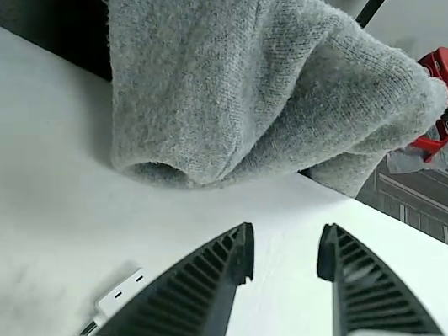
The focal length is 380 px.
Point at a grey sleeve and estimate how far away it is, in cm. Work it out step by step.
Position in the image: (253, 83)
Endpoints: (112, 75), (447, 90)
Apparent size = √((447 - 112)² + (90 - 75)²) = 335 px
Actual size ≈ 25.7 cm
Depth = focal length × actual size / apparent size = 380 × 25.7 / 335 = 29.2 cm
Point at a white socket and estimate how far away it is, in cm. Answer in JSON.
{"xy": [119, 296], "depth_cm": 35.5}
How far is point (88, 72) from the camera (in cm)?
47.2
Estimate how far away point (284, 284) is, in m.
0.42
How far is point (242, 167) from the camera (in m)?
0.34
